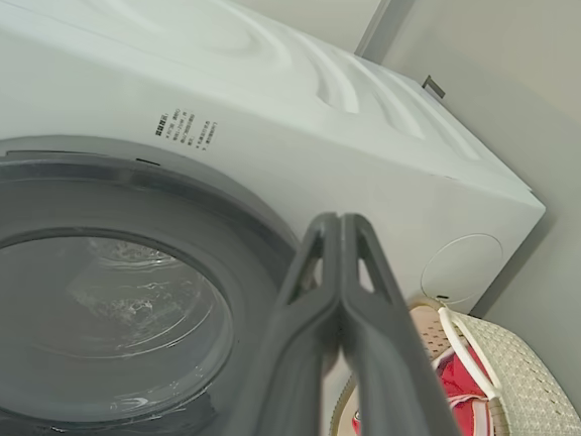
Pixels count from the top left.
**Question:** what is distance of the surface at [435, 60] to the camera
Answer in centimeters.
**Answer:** 85.6

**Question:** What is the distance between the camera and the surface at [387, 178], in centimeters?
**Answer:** 46.6

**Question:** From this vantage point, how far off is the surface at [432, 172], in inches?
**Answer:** 18.8

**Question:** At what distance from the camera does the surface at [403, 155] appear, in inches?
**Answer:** 18.7

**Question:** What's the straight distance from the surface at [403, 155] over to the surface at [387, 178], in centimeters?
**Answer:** 3.0

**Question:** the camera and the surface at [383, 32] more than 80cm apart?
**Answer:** yes

